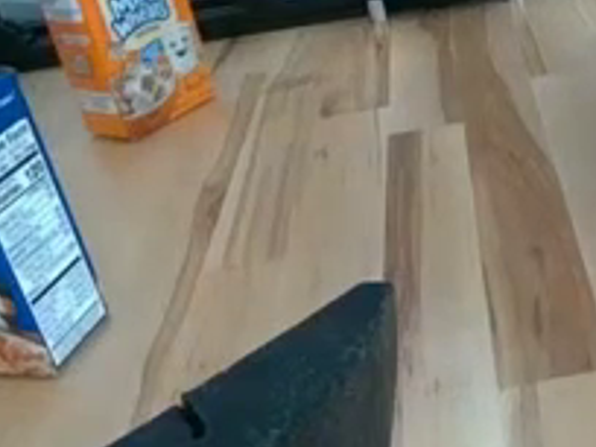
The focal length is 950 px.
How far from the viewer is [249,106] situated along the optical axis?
0.638 metres

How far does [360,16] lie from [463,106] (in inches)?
8.39

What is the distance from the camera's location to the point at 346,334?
9.2 centimetres

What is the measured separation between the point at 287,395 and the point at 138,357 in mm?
355

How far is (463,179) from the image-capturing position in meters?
0.486

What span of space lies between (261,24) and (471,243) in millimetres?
388

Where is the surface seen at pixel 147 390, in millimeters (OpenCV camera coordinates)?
(-56, 65, 407)

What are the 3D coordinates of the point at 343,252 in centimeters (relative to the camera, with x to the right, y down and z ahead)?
(2.3, 1.3, 45.7)

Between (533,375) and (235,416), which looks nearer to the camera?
(235,416)

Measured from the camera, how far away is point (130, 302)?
1.533 feet

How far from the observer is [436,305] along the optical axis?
40.1cm

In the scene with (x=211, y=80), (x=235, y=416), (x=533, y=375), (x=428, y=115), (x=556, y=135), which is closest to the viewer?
(x=235, y=416)

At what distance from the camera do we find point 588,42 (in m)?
0.603

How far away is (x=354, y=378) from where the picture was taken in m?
0.089

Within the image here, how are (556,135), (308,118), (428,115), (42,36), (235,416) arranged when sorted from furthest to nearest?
1. (42,36)
2. (308,118)
3. (428,115)
4. (556,135)
5. (235,416)

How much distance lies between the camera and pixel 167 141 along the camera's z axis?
616mm

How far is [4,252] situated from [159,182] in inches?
6.91

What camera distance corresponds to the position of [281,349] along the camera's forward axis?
3.56 inches

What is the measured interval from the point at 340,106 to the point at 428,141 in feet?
0.296

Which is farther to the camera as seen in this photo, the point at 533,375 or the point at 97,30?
the point at 97,30

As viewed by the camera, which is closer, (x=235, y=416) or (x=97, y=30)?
(x=235, y=416)

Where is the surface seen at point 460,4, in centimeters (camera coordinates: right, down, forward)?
(12.5, -17.0, 72.0)

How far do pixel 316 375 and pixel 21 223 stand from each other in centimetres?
34.1
